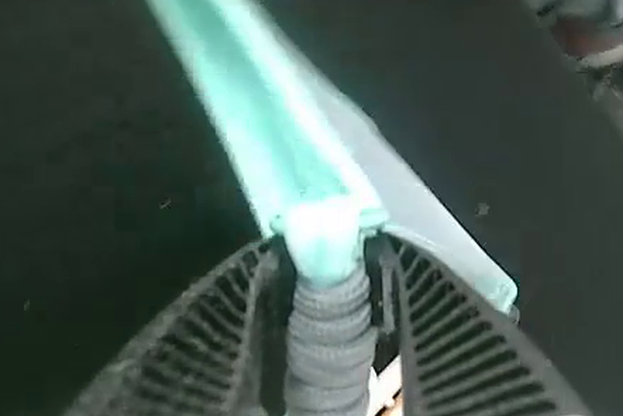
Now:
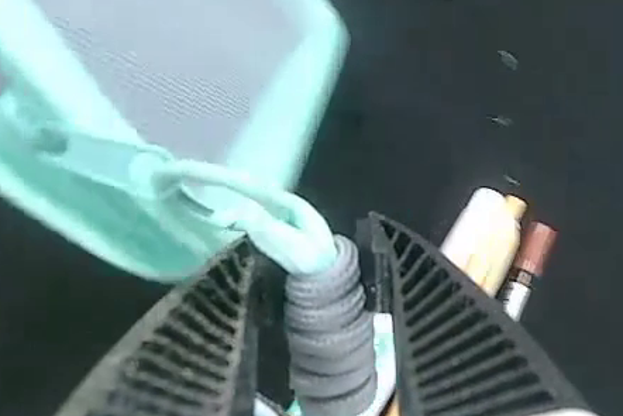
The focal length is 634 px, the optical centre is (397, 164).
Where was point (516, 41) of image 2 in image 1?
[493, 202]
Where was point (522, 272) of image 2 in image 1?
hidden
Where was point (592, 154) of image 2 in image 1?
[533, 310]
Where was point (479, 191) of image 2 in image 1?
hidden
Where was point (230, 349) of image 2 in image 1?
on the gripper
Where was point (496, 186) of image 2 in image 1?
hidden
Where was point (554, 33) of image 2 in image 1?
[523, 204]
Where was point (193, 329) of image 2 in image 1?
on the gripper
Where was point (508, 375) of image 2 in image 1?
on the gripper
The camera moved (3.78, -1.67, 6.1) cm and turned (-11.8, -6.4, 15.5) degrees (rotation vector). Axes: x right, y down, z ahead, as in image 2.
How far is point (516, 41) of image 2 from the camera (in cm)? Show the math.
Same point in image 1: (493, 202)
Lens distortion: small
Corrected for the turn = (493, 202) rotated by (11.8, 6.4, -15.5) degrees = (557, 33)
Shift in x = 557 - 516 = 41 px
Pixels from centre = 557 - 397 = 160 px
Depth = (focal length * move right - pixels from centre * move ahead) / shift = (634 * 3.78 - 160 * 6.1) / 41 = (2396.52 - 976) / 41 = 1420.52 / 41 = 34.6 cm
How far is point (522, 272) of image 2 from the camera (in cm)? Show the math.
Same point in image 1: hidden, so can't triangulate
Depth by eye ≈ 31.4 cm
